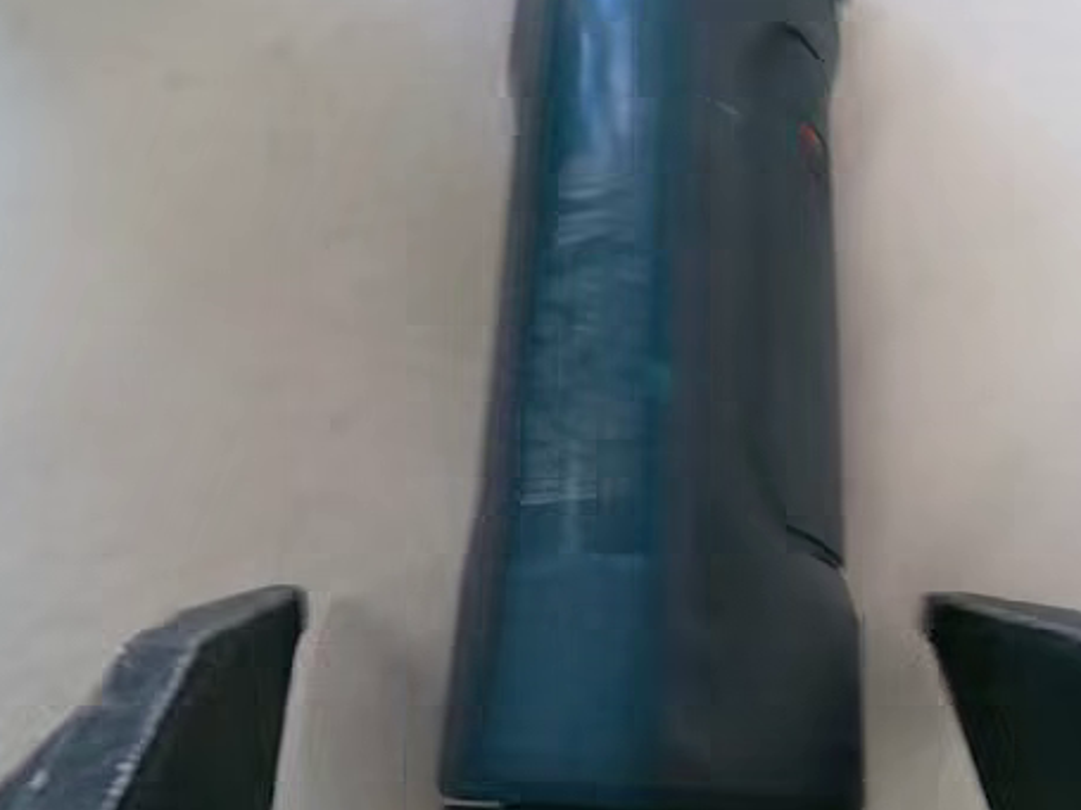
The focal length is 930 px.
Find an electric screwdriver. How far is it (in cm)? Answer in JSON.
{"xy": [652, 495], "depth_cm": 7.9}
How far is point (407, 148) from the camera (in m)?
0.131
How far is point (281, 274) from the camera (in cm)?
12.6
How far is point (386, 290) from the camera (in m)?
0.124
